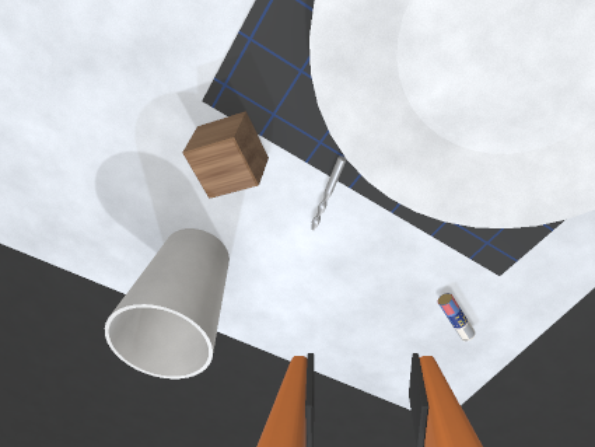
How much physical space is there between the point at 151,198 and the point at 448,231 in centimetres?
24.4

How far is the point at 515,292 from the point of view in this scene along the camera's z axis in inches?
20.04

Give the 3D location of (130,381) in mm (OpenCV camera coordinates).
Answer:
(-512, 488, 1880)

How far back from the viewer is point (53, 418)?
206.8 cm

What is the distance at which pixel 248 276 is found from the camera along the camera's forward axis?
544mm

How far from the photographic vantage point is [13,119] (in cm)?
48.0

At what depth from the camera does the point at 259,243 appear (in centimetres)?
51.8

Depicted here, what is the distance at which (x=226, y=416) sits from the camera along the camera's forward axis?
75.71 inches

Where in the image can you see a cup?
(182,292)

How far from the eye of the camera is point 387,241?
1.630 ft

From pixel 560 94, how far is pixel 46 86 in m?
0.364

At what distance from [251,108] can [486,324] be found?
28.5cm

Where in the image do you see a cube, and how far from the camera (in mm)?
(227,156), 419 mm

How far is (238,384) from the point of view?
1812mm

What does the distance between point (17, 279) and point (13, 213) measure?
49.07 inches

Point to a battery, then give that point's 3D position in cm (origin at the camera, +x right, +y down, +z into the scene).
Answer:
(457, 317), at (13.9, 8.2, 51.8)

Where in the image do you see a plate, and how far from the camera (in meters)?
(529, 48), 0.379 meters

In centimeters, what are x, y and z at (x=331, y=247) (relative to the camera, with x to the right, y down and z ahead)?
(2.9, 2.0, 50.9)
